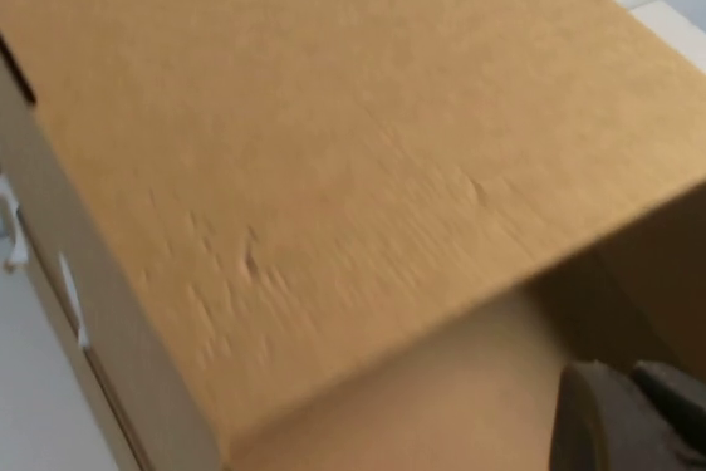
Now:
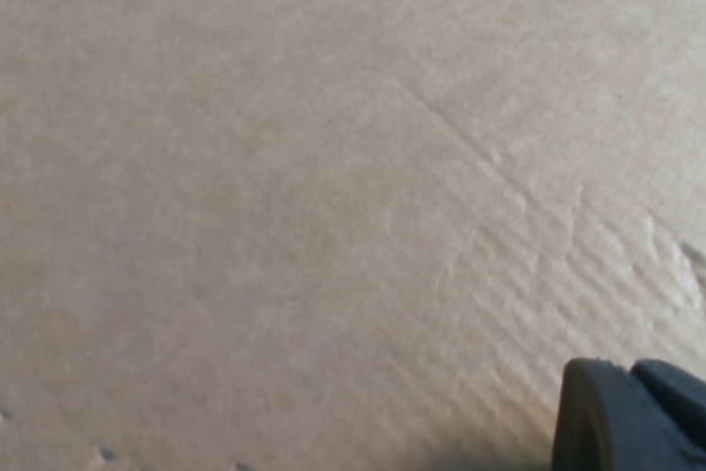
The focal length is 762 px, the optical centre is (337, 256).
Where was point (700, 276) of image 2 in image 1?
[478, 195]
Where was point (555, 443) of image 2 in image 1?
on the gripper
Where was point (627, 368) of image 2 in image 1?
on the gripper
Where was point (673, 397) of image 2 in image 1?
on the gripper
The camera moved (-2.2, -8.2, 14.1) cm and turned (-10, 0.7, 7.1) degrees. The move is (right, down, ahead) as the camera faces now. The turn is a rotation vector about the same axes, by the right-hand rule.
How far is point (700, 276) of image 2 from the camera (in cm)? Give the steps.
In image 1: (478, 195)
Lens distortion: small
Without the rotation = (478, 195) rotated by (10, -0.7, -7.1) degrees = (455, 41)
Parallax in x = 455 - 700 = -245 px
Pixels from centre = 455 - 337 = 118 px
Depth = (focal length * move right - pixels from centre * move ahead) / parallax = (762 * (-2.2) - 118 * 14.1) / (-245) = (-1676.4 - 1663.8) / (-245) = -3340.2 / (-245) = 13.6 cm
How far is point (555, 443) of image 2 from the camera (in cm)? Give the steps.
In image 1: it moves with the camera, so can't triangulate
Estimated depth: about 11.9 cm
